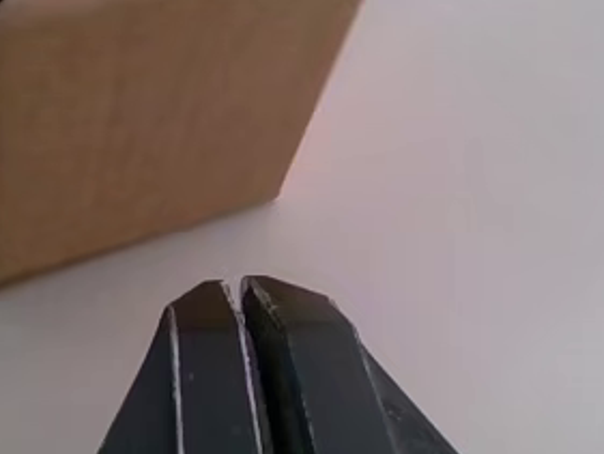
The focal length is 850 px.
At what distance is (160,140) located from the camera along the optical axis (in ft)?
0.475

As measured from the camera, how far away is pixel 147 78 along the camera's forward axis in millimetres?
129

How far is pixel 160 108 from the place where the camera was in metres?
0.138

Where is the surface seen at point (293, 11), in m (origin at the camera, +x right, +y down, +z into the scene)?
(-0.002, -0.034, 0.137)

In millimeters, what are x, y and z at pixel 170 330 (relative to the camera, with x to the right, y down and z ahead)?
(-12, 9, 75)

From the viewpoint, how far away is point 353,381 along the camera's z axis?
7.2cm

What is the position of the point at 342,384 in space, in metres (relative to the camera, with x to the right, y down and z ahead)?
(0.003, 0.013, 0.072)

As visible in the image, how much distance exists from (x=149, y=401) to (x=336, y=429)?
15mm

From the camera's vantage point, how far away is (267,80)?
0.484 ft

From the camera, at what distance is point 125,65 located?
0.124 metres

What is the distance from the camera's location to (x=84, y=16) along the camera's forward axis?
112 millimetres

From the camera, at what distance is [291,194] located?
0.186 meters

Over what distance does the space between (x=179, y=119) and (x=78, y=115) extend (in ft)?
0.067

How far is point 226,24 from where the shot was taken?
0.427ft
